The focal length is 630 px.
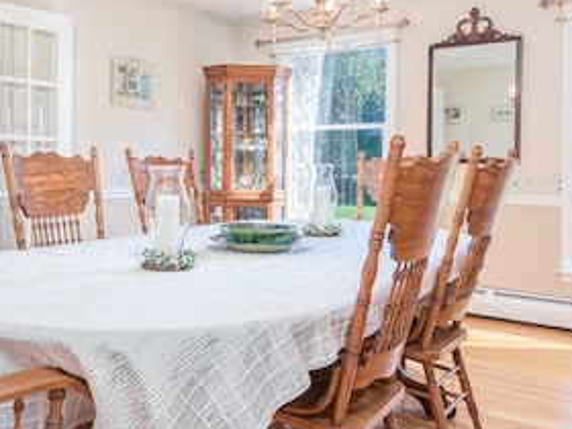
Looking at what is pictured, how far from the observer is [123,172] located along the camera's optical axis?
4535 millimetres

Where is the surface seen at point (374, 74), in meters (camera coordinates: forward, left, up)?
(5.04, -0.67, 1.11)

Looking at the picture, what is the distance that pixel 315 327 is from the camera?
4.89 ft

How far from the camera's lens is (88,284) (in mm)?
1573

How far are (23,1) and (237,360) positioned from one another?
3.14 metres

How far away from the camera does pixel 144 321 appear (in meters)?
1.28

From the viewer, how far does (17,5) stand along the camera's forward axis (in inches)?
139

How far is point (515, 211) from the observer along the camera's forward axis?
4.52 m

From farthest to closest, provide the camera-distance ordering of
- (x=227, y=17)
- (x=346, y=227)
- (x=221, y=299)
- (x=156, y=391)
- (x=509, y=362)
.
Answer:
(x=227, y=17) > (x=509, y=362) > (x=346, y=227) > (x=221, y=299) > (x=156, y=391)

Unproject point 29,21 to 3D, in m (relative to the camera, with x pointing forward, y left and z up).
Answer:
(3.51, 1.53, 1.15)

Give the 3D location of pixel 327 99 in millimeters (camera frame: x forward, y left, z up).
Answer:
(5312, -322, 974)

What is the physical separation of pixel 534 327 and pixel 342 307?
129 inches

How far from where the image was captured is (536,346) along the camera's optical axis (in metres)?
4.02

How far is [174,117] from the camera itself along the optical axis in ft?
16.2

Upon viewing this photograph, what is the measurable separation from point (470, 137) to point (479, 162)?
2618mm

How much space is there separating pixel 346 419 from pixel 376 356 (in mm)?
183

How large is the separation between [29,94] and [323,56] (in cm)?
257

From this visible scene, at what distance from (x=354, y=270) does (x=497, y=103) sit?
2998 millimetres

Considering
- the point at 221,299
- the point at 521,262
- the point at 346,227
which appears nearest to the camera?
the point at 221,299

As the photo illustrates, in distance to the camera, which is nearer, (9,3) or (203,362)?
(203,362)

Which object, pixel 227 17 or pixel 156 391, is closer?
pixel 156 391

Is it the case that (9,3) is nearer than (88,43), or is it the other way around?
(9,3)

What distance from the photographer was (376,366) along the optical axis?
1717mm
